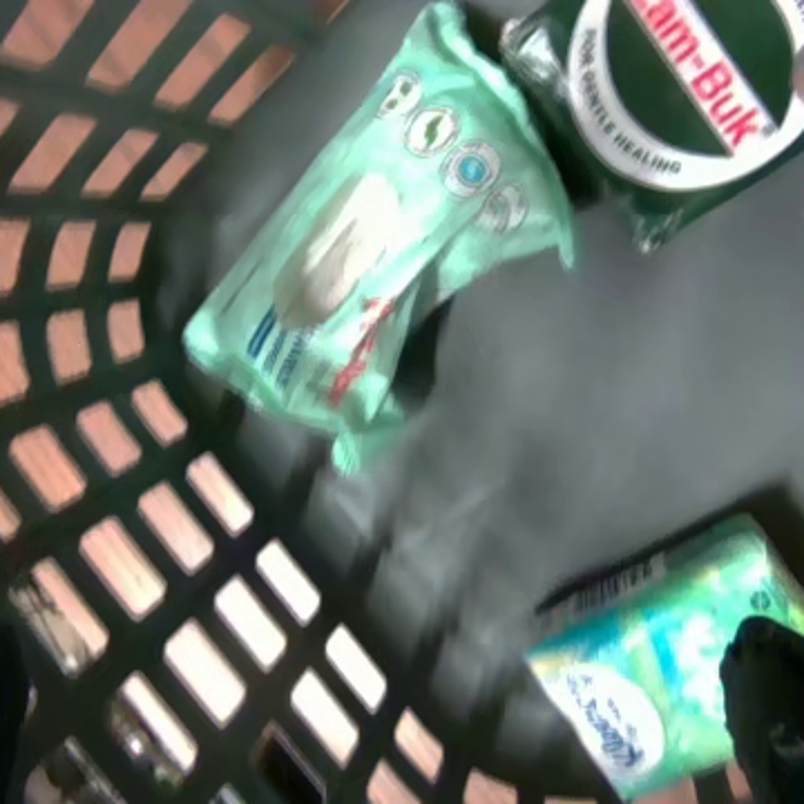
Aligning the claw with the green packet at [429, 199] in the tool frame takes 15 mm to the right and 41 mm up.
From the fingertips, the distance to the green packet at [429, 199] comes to 110 mm.
